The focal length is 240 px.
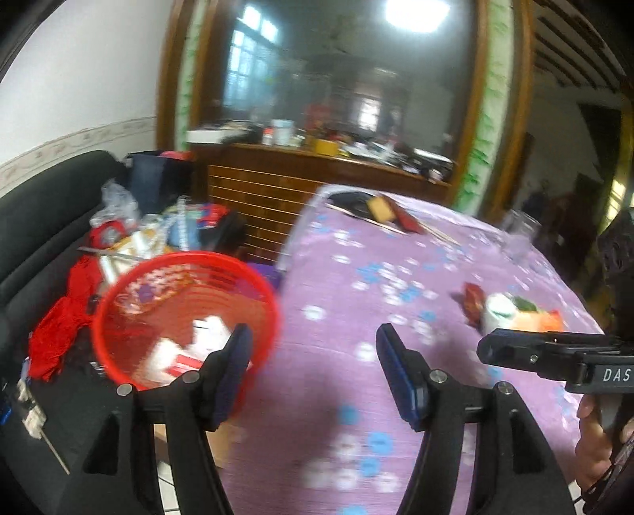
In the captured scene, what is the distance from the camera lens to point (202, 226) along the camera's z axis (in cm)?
87.1

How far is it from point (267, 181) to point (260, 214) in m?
0.159

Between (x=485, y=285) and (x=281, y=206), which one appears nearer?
(x=485, y=285)

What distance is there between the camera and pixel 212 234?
87.9cm

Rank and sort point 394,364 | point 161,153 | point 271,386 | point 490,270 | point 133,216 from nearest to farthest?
1. point 394,364
2. point 271,386
3. point 490,270
4. point 133,216
5. point 161,153

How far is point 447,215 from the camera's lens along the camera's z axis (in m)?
0.736

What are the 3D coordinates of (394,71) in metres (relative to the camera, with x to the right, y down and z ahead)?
(0.351, -0.852, 0.783)

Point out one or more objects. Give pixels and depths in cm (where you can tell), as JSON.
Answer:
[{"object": "black sofa", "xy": [48, 221]}, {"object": "round table", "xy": [330, 370], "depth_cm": 23.0}, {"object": "wooden counter", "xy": [277, 178], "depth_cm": 96.0}, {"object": "red plastic basket", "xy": [118, 316], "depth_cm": 20.7}]

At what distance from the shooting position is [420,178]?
0.858 m

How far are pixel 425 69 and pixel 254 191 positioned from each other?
0.983 metres

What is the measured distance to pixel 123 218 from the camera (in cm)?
69.1

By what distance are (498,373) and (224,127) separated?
1.219m

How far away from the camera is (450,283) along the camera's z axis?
0.404m

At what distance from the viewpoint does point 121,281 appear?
21.9 cm

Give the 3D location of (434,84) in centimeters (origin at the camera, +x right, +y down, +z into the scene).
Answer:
(54.0, -81.1, 77.4)

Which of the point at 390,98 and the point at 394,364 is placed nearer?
the point at 394,364

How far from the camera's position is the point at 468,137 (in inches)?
29.96

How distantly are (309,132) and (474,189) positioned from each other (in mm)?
850
